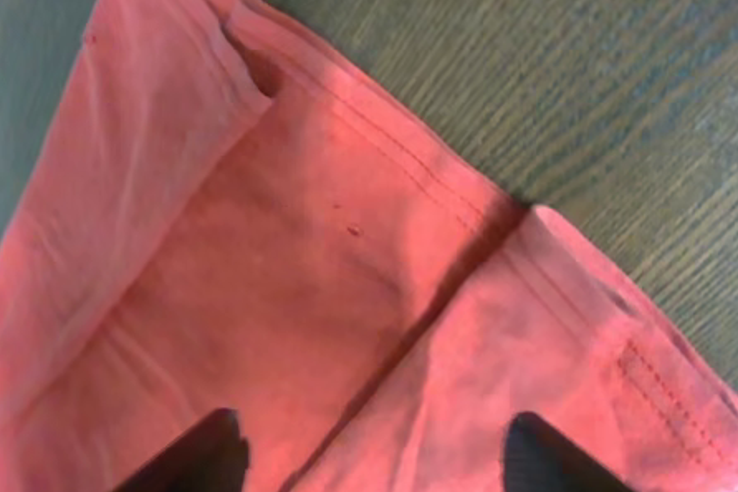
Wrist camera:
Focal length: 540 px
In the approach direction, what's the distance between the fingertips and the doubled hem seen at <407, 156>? Approx. 10 cm.
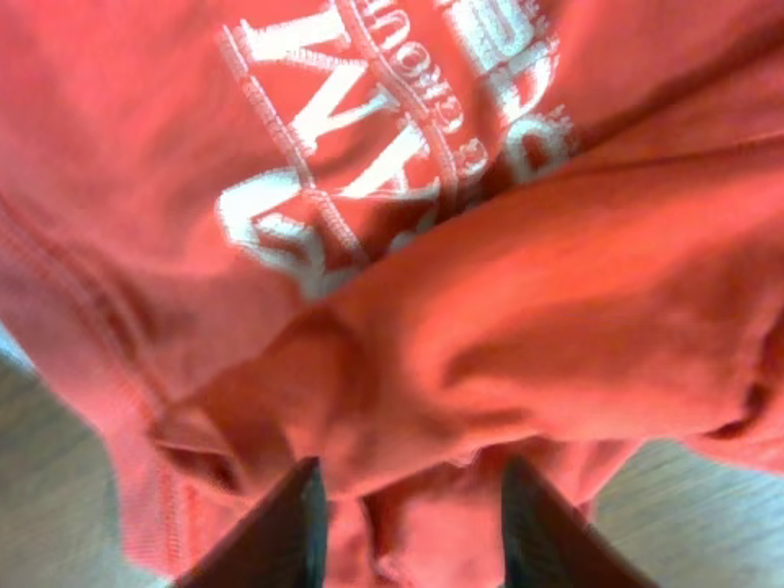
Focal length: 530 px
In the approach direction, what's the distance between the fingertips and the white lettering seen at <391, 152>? Approx. 6 cm.
